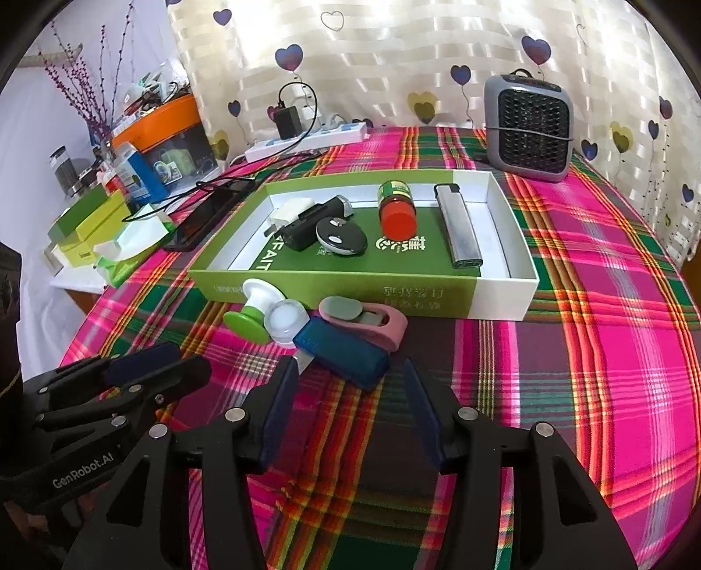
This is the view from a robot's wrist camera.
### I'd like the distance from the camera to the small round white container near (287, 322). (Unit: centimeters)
15.7cm.

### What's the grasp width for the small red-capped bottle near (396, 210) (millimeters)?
29mm.

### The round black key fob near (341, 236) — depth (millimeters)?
201mm.

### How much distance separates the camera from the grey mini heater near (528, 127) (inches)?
8.4in.

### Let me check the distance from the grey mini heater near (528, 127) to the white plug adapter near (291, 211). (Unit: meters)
0.286m.

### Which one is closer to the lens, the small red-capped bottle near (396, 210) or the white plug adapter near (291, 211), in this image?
The small red-capped bottle.

